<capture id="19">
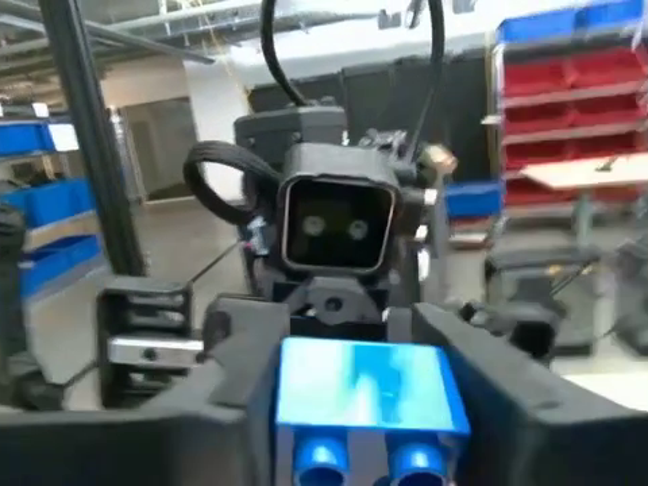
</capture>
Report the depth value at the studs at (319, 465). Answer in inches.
2.7
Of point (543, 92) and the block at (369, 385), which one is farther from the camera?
point (543, 92)
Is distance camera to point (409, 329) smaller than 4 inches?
No
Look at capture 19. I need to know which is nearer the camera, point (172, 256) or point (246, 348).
point (246, 348)
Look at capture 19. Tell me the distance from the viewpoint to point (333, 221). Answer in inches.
7.0
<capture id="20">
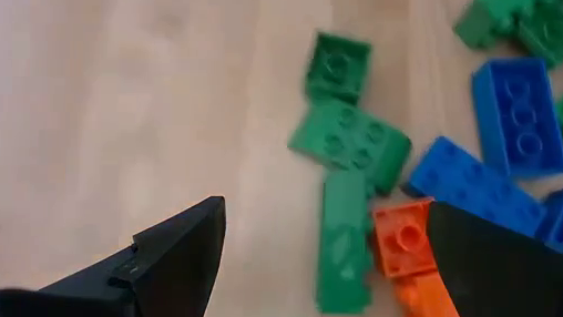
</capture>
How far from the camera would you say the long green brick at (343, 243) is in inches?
6.4
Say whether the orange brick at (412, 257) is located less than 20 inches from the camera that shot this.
Yes
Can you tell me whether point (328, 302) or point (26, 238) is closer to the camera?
point (328, 302)
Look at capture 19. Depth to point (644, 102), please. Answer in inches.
145.4
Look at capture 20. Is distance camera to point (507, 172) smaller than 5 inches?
No
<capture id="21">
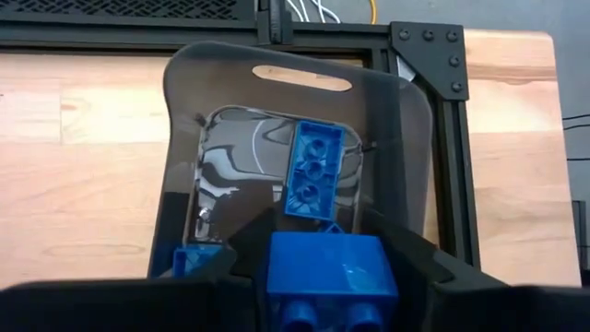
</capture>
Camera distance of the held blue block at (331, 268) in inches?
2.9
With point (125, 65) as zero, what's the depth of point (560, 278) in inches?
1.4
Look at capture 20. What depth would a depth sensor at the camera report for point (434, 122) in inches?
8.1
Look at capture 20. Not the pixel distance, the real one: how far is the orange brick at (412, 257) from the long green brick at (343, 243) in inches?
1.4
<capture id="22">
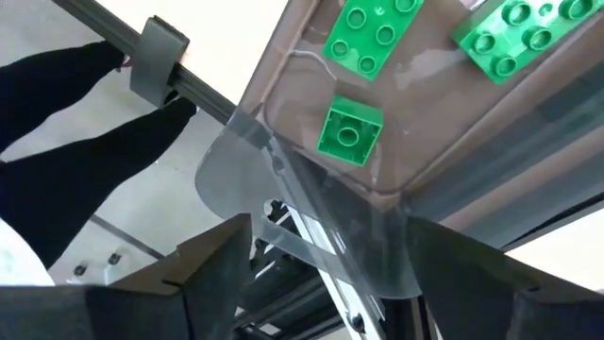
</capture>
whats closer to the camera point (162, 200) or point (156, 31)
point (156, 31)
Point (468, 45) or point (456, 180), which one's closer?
point (468, 45)
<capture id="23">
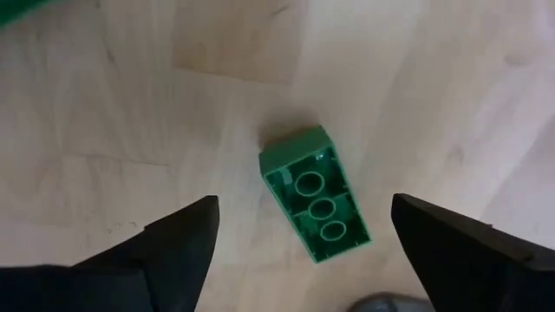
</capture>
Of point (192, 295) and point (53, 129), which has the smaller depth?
point (192, 295)
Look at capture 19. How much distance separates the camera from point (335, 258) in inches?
7.3
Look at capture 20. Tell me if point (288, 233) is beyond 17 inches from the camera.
No
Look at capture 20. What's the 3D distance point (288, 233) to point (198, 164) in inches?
2.5
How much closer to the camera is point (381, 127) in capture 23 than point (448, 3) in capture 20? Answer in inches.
3.5
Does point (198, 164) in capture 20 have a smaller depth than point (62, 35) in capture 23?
No
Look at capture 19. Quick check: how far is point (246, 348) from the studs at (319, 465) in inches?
0.9
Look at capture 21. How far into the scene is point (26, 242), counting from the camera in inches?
7.7
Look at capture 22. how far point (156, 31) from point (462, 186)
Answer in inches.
8.6
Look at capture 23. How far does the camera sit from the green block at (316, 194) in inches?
4.8
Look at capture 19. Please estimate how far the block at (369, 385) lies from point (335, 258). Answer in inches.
4.3
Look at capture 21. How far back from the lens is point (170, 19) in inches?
8.1
